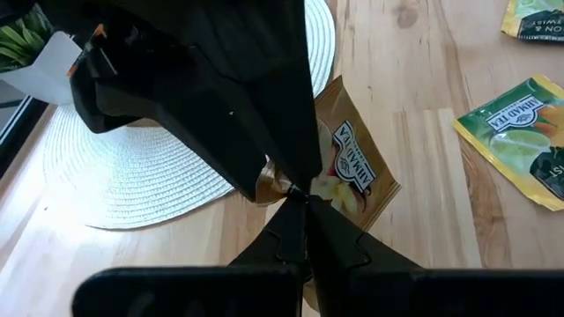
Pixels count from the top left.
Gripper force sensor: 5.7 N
> what's the gap in depth from the surface at <295, 119> to the surface at <419, 182>
98 millimetres
> What's nearer the camera in this picture, the point @ <353, 172> or the surface at <411, 98>?
the point @ <353, 172>
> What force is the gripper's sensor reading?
The gripper force sensor reads 5.7 N.
> Tell me how far into the scene the surface at <308, 107> sits, measured from the camera.
89 millimetres
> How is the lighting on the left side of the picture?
Bright, with some glare
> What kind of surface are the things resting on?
A light wooden tabletop
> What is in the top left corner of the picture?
A green plant in a white pot
> Depth to the surface at <278, 60>, please.
83 millimetres
